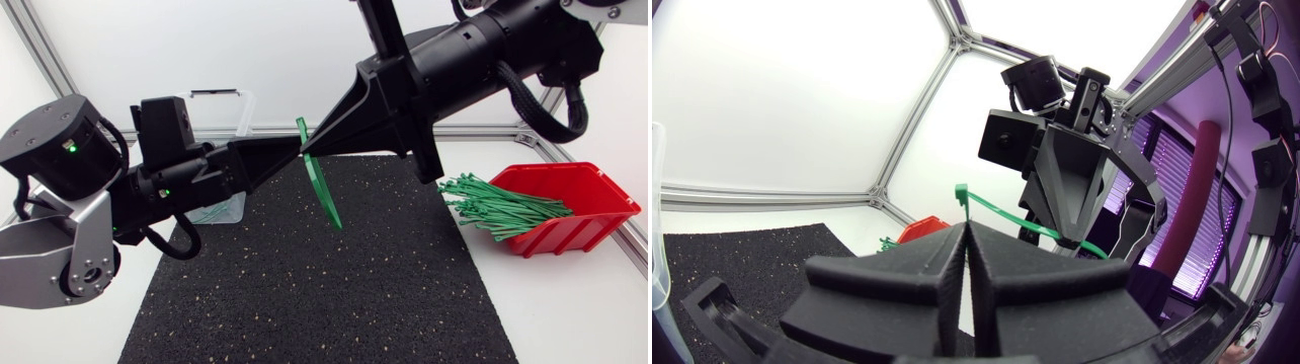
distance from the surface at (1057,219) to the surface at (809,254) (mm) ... 476
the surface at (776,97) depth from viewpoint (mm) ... 360
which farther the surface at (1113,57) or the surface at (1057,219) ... surface at (1113,57)
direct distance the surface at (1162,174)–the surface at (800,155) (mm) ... 3235
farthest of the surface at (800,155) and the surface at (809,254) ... surface at (800,155)
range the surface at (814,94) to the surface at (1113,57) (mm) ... 816
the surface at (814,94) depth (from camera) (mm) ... 457
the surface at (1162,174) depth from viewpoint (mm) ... 2058
